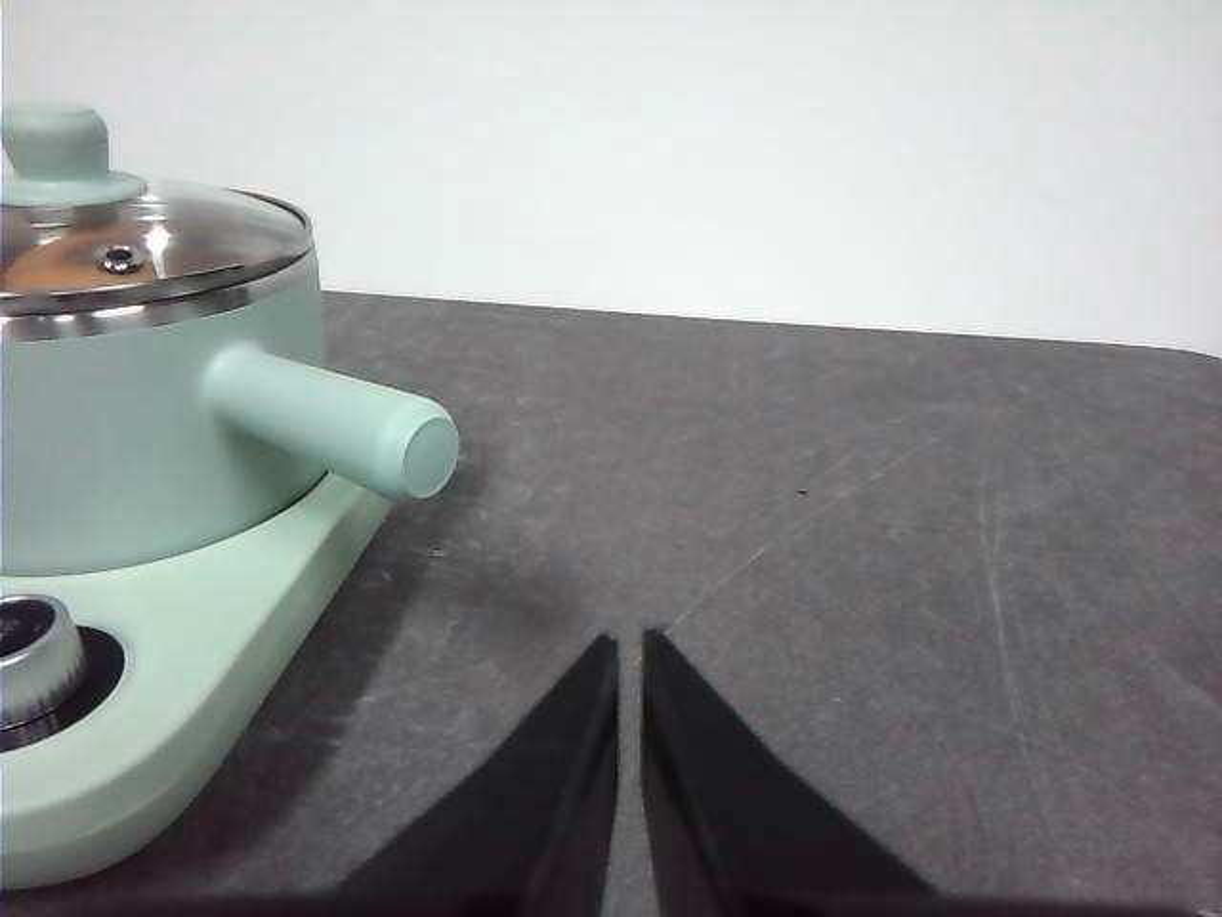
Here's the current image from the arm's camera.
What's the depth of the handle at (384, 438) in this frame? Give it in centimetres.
24.1 cm
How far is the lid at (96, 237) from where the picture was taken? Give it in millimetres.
271 mm
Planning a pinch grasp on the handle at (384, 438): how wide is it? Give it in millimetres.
27 mm
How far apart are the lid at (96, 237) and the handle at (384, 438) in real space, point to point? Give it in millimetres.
121 mm
